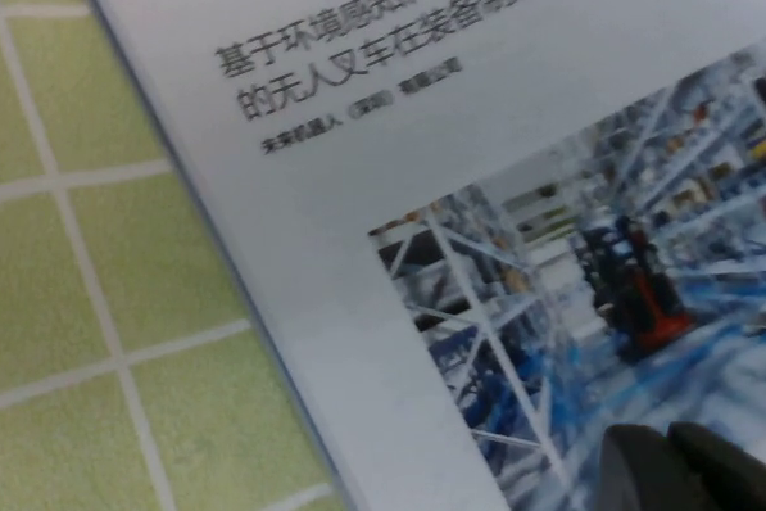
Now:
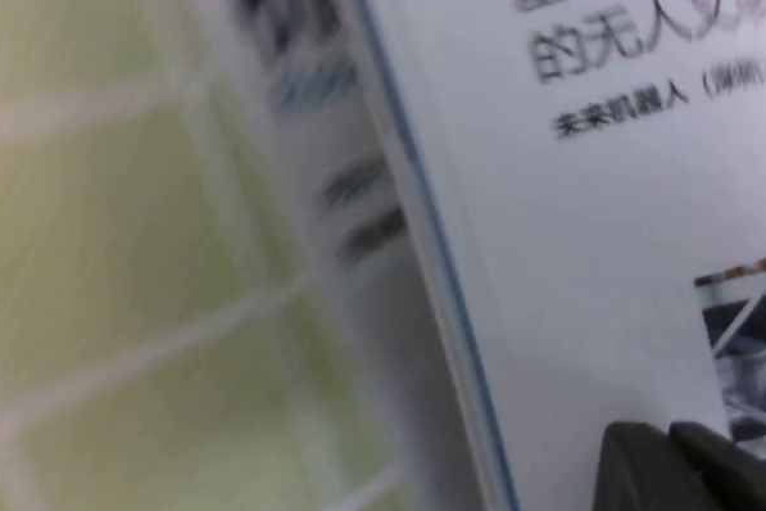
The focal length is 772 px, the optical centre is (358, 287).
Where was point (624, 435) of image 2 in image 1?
on the gripper
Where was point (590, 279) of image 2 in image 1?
out of view
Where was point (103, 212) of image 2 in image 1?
out of view
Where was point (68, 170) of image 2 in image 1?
out of view
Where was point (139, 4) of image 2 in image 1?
out of view
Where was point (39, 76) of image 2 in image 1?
out of view
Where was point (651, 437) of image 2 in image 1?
on the gripper
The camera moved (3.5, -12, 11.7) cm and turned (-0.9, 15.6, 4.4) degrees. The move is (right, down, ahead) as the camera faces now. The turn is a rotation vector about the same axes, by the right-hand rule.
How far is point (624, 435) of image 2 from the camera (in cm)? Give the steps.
Match in image 1: it moves with the camera, so can't triangulate
Depth ~ 10.6 cm
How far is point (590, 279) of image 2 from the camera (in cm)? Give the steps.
Match in image 1: out of view, so can't triangulate
Depth ~ 11.8 cm
